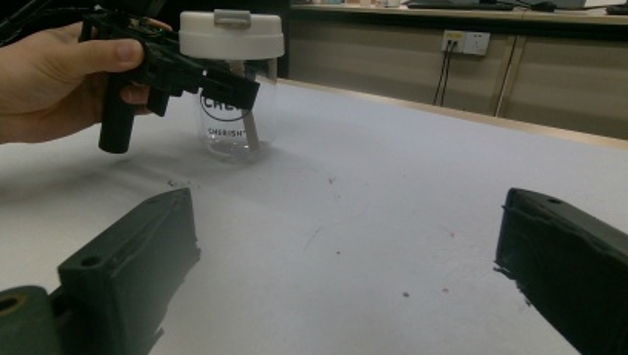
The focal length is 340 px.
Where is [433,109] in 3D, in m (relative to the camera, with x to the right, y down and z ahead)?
(0.182, -0.103, 0.508)

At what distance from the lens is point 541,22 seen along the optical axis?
1199 mm

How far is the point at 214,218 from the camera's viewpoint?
234 millimetres

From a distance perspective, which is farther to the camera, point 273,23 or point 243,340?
point 273,23

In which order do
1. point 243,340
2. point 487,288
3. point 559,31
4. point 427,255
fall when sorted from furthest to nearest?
point 559,31
point 427,255
point 487,288
point 243,340

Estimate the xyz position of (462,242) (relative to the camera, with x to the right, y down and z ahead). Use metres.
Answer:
(0.096, 0.042, 0.214)

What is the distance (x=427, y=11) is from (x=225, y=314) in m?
1.48

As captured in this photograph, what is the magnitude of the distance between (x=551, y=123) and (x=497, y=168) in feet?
4.23

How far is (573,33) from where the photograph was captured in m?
1.17

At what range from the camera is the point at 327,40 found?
1604mm

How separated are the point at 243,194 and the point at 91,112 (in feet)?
0.48

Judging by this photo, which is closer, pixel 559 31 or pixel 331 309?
pixel 331 309

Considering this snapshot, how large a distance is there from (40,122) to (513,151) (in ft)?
1.36

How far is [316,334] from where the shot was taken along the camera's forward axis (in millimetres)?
155

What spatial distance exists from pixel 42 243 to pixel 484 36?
1482 mm

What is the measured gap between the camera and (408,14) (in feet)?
4.53

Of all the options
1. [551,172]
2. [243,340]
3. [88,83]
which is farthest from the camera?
[551,172]

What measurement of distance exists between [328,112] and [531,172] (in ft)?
0.77

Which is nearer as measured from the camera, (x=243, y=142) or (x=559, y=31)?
(x=243, y=142)

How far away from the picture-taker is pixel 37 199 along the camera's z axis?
256 mm

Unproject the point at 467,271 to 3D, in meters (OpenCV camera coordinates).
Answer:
(0.088, 0.054, 0.191)

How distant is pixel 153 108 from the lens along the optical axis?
0.850 feet

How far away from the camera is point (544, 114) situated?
1.32 meters
